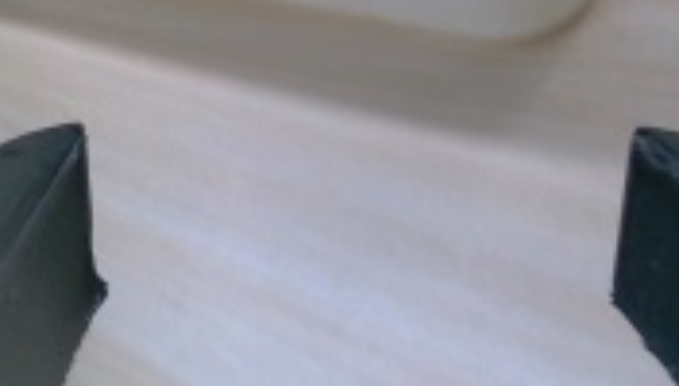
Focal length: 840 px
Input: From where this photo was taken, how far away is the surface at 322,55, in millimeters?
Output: The camera is separated from the surface at 322,55 by 250 millimeters.
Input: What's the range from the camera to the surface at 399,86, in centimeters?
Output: Relative to the camera, the surface at 399,86 sits at a depth of 23.5 centimeters.
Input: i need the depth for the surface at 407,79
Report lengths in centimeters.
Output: The surface at 407,79 lies at roughly 23.6 centimeters from the camera.
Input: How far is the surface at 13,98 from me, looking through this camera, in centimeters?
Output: The depth of the surface at 13,98 is 28.7 centimeters.
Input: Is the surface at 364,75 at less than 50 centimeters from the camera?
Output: yes
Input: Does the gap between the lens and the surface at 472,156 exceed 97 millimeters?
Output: yes
